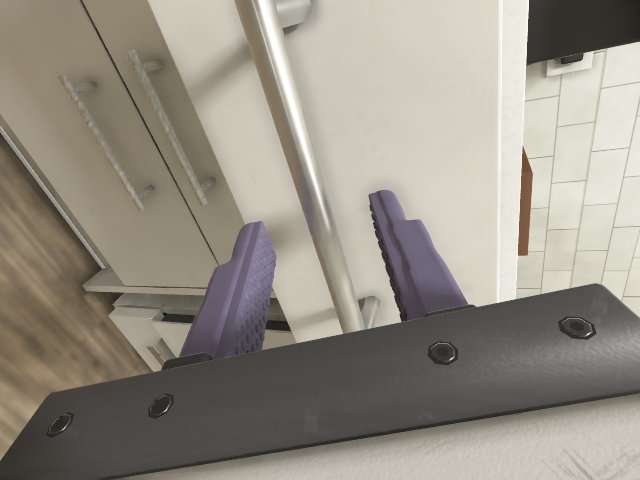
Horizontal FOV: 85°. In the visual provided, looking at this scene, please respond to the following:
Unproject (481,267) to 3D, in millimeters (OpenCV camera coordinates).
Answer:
(84, 14, 183)

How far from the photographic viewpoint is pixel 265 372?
0.208ft

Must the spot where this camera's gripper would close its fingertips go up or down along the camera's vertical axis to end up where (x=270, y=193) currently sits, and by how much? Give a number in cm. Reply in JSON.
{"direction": "up", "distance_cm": 2.0}

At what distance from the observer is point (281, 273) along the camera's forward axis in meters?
0.234

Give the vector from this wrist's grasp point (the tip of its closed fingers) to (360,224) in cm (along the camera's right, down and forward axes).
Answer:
(2.2, -0.3, 3.8)

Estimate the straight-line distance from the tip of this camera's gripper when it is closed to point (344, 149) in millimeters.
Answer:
42

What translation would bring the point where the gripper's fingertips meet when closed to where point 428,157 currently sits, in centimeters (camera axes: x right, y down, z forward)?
(4.9, -3.1, 0.5)

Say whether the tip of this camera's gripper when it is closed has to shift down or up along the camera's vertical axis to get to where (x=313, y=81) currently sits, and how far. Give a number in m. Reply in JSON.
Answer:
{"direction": "up", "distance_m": 0.064}

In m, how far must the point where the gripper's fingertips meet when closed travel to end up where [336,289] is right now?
0.031

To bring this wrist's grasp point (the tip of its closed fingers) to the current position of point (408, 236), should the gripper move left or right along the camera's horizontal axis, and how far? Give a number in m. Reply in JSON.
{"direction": "right", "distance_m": 0.028}

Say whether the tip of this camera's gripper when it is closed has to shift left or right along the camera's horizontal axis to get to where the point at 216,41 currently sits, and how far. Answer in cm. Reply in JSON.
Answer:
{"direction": "left", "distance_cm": 4.7}

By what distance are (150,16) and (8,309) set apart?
0.661m

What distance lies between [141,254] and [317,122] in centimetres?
63.6

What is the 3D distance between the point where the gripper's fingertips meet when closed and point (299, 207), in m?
0.047

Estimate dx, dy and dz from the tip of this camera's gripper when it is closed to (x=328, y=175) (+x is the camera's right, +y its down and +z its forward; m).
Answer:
(0.004, -0.027, 0.027)

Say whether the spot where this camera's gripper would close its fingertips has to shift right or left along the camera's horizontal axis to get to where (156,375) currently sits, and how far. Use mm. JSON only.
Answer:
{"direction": "left", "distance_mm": 33}

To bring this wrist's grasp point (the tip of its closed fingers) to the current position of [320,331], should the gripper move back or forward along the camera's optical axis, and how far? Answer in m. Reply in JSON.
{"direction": "forward", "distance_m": 0.104}

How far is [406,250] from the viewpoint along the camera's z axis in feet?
0.340

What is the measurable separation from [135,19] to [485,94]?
0.447 m

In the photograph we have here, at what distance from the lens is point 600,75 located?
764 mm
